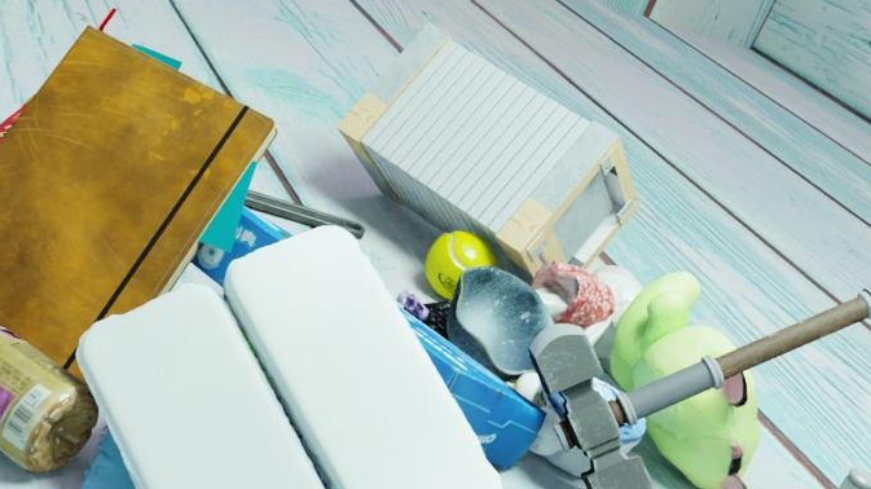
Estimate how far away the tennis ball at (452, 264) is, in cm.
111.6
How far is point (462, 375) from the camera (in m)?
0.828
